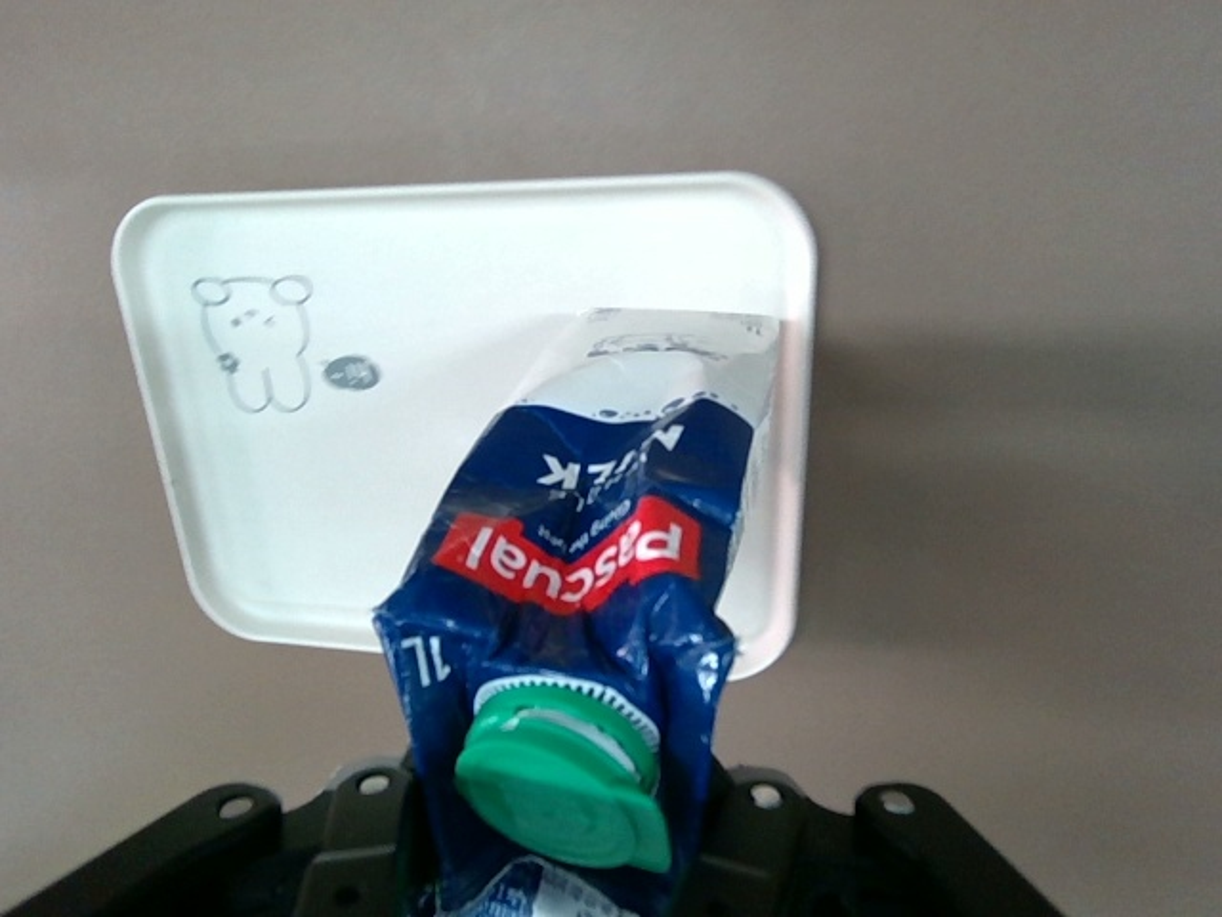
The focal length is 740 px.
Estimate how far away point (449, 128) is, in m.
0.295
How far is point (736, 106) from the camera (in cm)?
27.2
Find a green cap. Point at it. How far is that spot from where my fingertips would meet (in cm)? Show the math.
Where the fingertips would meet: at (567, 730), depth ≈ 16.4 cm
Green cap: at (564, 776), depth ≈ 10.5 cm
Ahead = object depth - fingertip depth = 10.5 - 16.4 = -5.9 cm
Right of the fingertips ≈ 0.3 cm
Down from the fingertips ≈ -1.5 cm
Straight-line distance = √(ahead² + right² + down²) = √((-5.9)² + 0.3² + (-1.5)²) = 6.1 cm
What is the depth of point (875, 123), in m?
0.265
